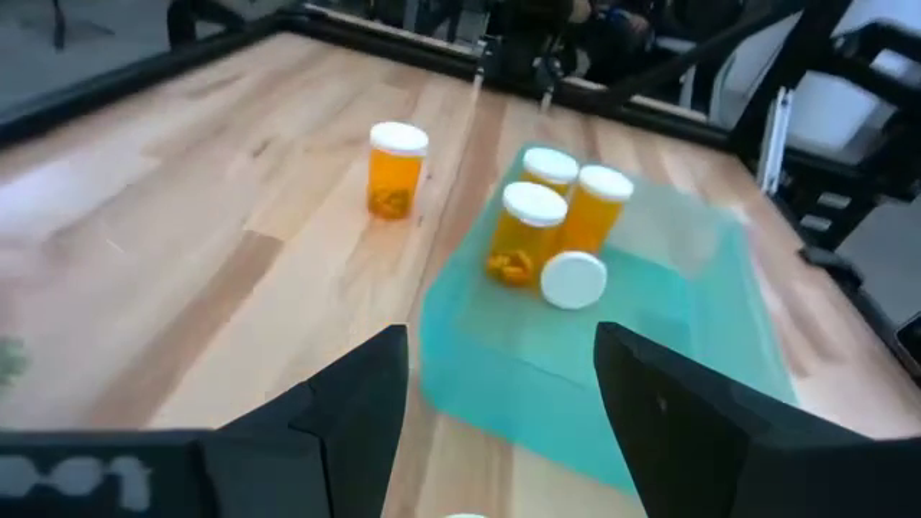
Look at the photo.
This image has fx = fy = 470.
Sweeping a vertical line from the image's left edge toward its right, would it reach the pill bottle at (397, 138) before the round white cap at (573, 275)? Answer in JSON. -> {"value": "yes"}
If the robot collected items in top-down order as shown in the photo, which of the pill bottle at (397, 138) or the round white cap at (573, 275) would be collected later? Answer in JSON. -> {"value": "the round white cap"}
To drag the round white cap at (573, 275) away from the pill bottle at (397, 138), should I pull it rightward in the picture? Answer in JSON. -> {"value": "yes"}
